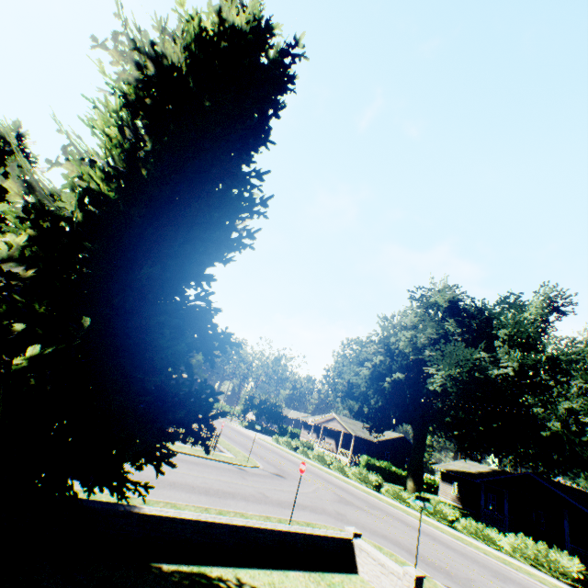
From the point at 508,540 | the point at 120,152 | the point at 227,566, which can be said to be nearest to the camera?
the point at 120,152

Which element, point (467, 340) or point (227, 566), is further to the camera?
point (467, 340)

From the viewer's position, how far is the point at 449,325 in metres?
30.0

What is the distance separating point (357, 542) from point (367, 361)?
21.0 m

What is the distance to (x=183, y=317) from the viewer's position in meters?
6.92

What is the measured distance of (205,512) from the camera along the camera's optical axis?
10.4m

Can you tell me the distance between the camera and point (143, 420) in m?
6.37

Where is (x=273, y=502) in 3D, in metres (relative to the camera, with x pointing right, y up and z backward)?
(-1.02, -10.27, -14.51)

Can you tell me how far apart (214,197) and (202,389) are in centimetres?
440

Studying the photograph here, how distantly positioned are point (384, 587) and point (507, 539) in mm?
16965

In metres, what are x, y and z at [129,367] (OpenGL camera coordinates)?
(-3.08, -1.36, -5.49)

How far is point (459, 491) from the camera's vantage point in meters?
38.8

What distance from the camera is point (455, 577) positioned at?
477 inches

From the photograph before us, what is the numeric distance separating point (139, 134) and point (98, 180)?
3769 millimetres

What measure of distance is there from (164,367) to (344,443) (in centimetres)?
5274

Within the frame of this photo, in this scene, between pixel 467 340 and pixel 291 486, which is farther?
pixel 467 340

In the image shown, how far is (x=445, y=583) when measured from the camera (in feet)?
36.2

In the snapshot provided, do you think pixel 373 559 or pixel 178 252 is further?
pixel 373 559

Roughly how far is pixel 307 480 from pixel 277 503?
918 centimetres

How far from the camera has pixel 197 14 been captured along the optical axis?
8141 millimetres

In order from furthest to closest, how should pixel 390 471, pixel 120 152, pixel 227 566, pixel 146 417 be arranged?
pixel 390 471 > pixel 227 566 > pixel 146 417 > pixel 120 152

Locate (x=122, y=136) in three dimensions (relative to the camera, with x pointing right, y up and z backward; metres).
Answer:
(-3.85, 3.54, -6.61)

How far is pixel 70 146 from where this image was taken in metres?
7.34
